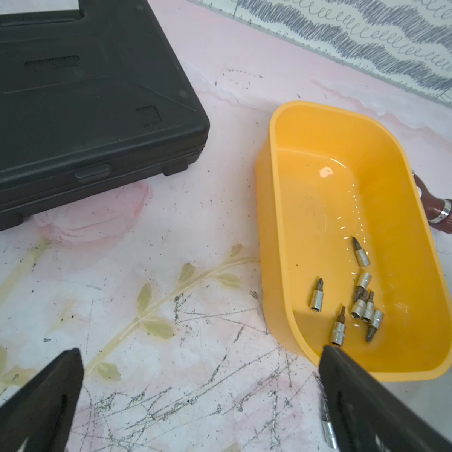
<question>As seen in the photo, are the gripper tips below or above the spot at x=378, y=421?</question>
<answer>above</answer>
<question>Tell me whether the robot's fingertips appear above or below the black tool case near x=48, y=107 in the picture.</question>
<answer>below</answer>
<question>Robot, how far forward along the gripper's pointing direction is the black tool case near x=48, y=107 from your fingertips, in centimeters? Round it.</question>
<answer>16 cm</answer>
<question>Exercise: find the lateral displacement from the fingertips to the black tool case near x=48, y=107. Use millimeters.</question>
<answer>left 121 mm</answer>
